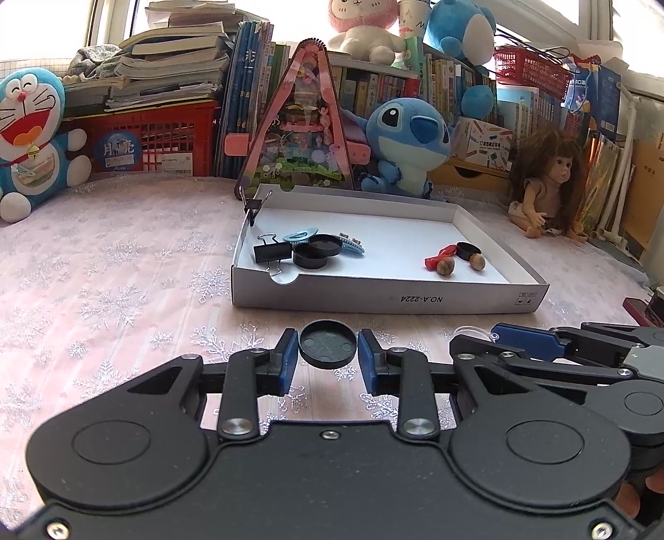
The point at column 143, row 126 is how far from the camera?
43 centimeters
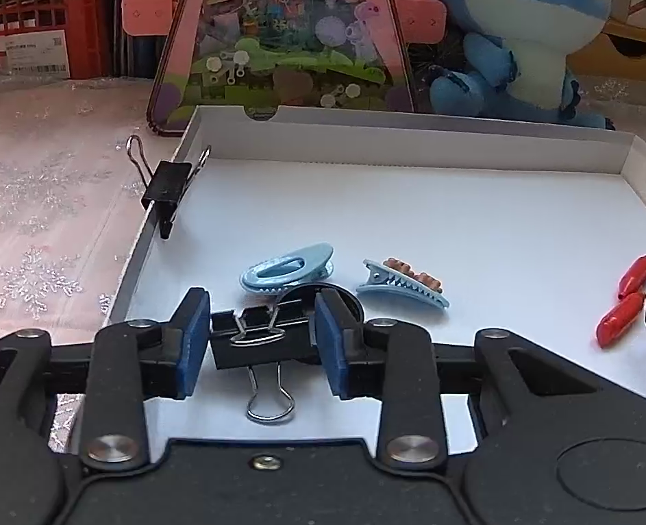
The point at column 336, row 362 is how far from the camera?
11 centimeters
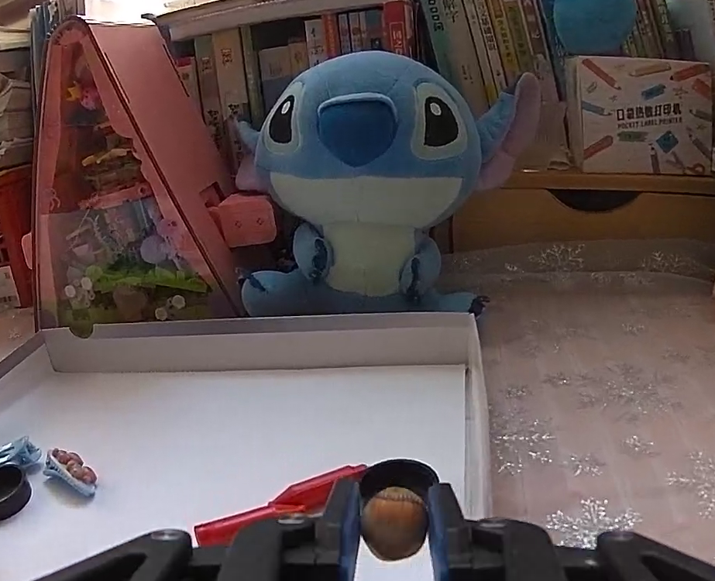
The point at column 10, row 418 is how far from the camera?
32 centimeters
